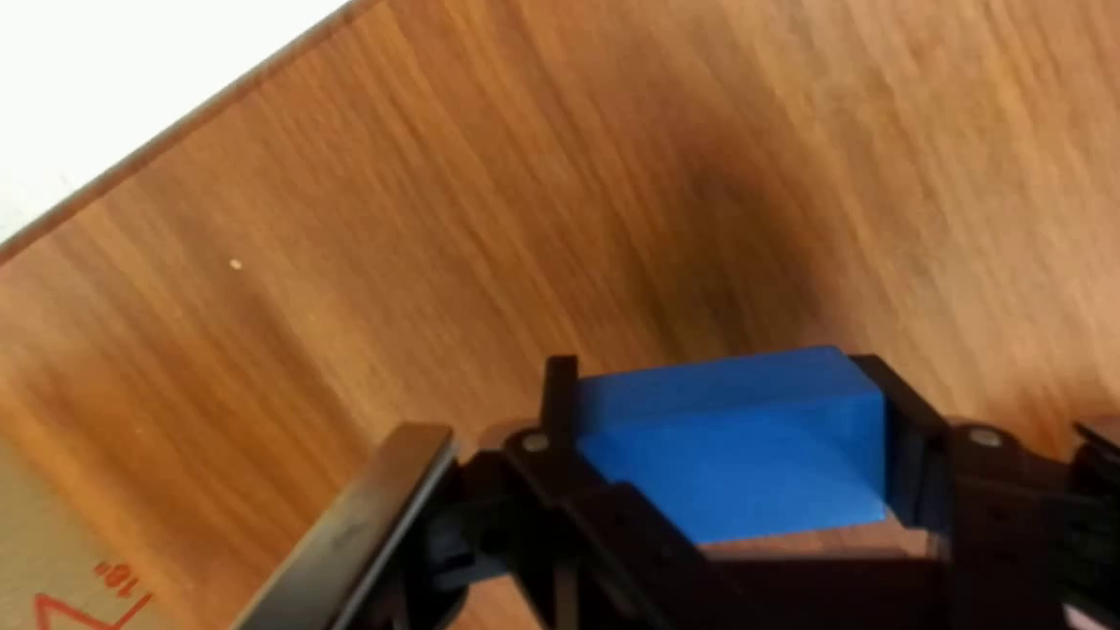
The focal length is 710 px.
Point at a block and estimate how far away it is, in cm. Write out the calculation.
Location: (746, 466)
Edge pixels: (725, 360), (746, 539)
Apparent span = √((746 - 725)² + (539 - 360)²) = 180 px
True span ≈ 3.7 cm
Depth = focal length · true span / apparent span = 710 · 3.7 / 180 = 14.6 cm
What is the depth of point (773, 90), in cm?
16.5
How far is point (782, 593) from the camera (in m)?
0.088
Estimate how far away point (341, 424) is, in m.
0.201
